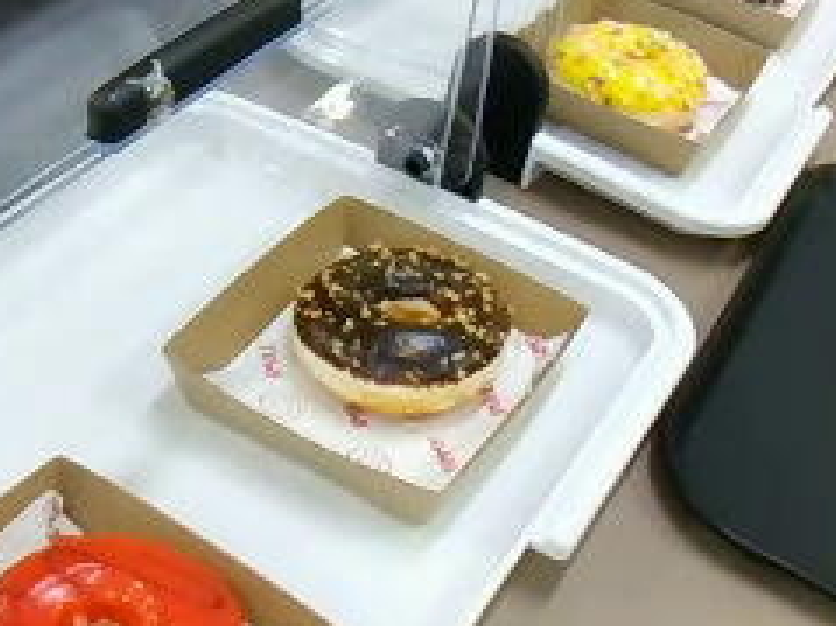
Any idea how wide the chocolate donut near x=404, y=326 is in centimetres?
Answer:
9.3
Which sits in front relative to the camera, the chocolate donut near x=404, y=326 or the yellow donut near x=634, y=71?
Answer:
chocolate donut
